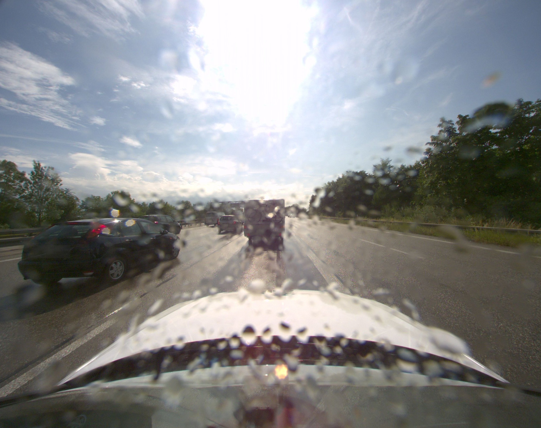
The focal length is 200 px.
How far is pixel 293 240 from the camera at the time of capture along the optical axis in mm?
11909

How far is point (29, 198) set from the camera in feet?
109

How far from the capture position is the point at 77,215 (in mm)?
45909

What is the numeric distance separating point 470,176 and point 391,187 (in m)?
18.2

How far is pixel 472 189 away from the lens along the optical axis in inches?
551

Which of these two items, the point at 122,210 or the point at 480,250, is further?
the point at 122,210

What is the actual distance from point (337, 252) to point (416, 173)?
2951 centimetres

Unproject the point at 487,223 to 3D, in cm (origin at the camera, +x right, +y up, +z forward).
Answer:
(1324, -63, 1258)

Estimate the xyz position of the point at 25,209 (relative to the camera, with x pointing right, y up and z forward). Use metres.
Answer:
(-38.19, 0.54, 31.04)

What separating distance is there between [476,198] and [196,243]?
19.2m

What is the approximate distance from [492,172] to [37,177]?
56.0 meters

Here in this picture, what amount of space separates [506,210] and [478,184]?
2.75 m

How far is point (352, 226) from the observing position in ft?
79.0

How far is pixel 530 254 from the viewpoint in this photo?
7.23m

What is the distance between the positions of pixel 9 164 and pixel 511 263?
5079 centimetres

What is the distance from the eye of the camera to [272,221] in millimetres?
10399

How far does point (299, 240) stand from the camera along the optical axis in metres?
11.8

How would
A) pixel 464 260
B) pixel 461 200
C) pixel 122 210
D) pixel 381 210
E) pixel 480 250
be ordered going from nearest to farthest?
pixel 464 260 → pixel 480 250 → pixel 461 200 → pixel 381 210 → pixel 122 210

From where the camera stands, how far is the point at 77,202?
153 ft

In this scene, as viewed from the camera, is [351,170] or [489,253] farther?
[351,170]

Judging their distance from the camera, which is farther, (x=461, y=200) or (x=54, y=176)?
(x=54, y=176)

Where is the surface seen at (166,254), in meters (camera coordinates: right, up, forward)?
(-3.59, -1.35, 6.73)

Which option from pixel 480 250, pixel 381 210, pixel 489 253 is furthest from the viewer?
pixel 381 210
